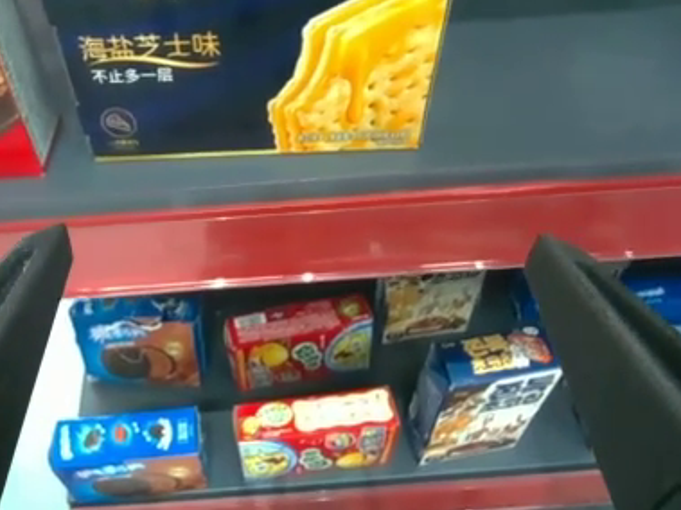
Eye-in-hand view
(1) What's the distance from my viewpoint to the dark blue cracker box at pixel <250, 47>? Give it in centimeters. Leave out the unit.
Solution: 24.3
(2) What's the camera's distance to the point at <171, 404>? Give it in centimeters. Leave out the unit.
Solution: 61.3
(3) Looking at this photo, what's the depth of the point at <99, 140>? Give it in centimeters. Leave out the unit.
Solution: 27.0
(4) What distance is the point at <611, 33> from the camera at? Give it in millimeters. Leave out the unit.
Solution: 372
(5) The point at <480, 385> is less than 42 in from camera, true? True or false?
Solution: true
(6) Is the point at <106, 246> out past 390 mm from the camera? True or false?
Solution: false
